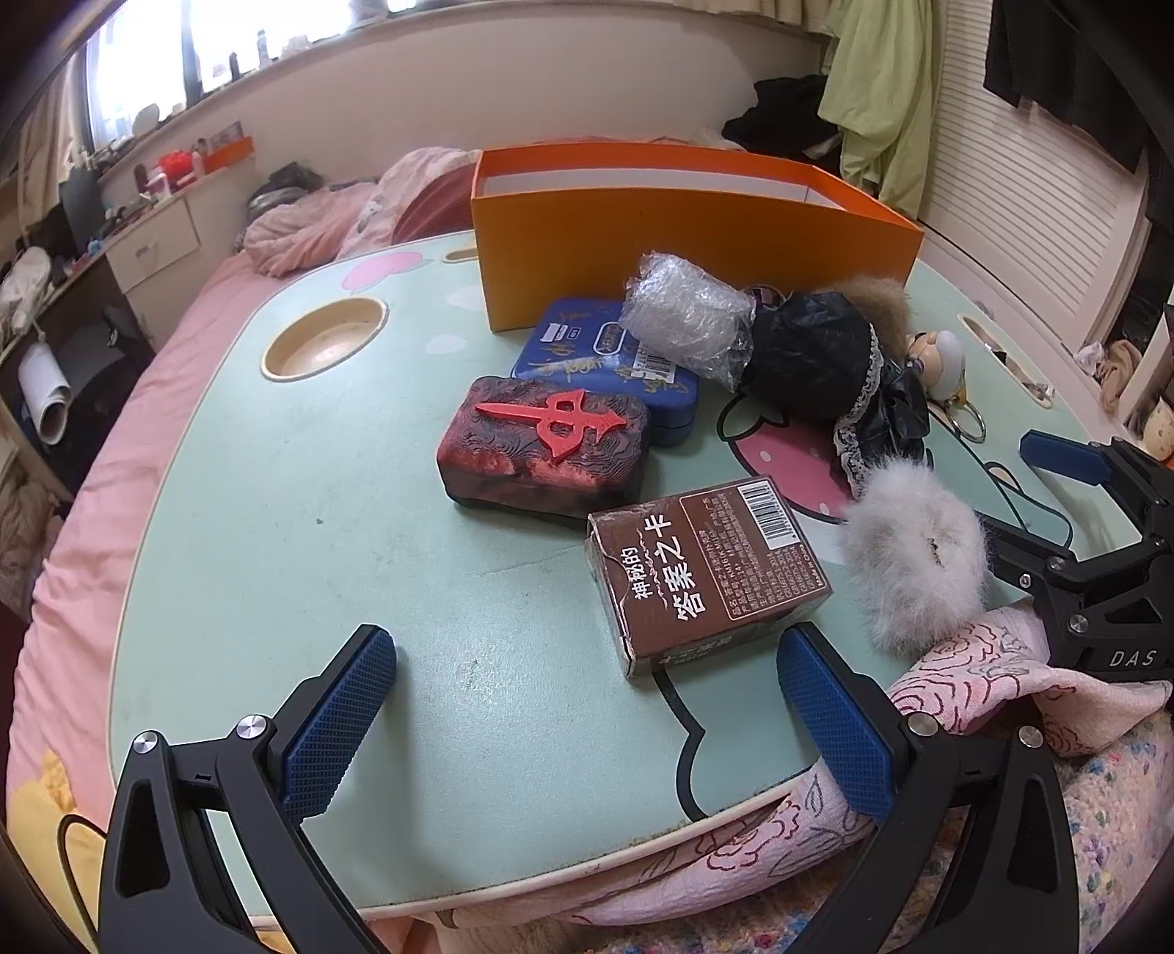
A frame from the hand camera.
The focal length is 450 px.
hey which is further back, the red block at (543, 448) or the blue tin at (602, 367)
The blue tin.
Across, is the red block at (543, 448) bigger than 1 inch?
Yep.
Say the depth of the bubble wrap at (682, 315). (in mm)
135 millimeters.
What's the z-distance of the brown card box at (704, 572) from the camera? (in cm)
10.5 centimeters.
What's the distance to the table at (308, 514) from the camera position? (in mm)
141 millimeters.
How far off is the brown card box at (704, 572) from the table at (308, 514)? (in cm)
13.4 centimeters.
